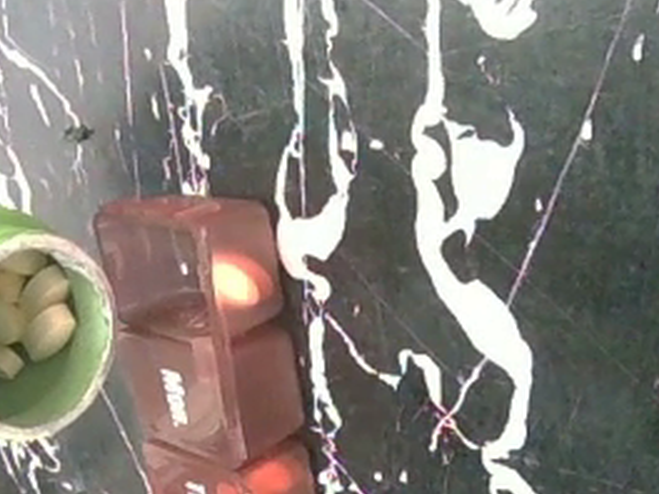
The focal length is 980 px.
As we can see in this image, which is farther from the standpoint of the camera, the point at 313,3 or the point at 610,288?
the point at 313,3

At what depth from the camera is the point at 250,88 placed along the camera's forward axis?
0.203 metres

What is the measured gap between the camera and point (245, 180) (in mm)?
213

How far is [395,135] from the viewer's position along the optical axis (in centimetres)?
17.9

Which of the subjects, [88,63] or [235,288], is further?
[88,63]

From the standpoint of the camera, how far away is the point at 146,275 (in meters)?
0.218

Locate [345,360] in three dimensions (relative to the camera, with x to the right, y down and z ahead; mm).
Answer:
(3, 24, 208)

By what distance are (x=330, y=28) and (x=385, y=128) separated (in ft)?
0.067

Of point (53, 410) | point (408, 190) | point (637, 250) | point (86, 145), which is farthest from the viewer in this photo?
point (86, 145)

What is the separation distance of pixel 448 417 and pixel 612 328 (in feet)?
0.147

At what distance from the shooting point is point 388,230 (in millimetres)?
188

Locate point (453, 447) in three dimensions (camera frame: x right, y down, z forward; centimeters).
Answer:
(2.5, 4.0, 19.2)

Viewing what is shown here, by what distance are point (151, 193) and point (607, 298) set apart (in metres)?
0.123

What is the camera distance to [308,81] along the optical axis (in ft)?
0.626

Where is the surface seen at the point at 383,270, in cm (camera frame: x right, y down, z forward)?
(1.0, 0.5, 19.2)

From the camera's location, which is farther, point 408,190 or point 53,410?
point 53,410

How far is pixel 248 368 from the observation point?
0.206 metres

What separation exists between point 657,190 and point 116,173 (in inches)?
5.72

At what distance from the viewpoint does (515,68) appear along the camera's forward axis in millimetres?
158

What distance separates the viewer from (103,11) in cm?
23.2

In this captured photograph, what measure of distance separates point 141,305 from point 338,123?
0.218 feet

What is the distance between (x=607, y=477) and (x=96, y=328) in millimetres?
109

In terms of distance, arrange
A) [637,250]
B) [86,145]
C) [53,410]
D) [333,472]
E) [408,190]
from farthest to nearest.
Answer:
1. [86,145]
2. [333,472]
3. [53,410]
4. [408,190]
5. [637,250]
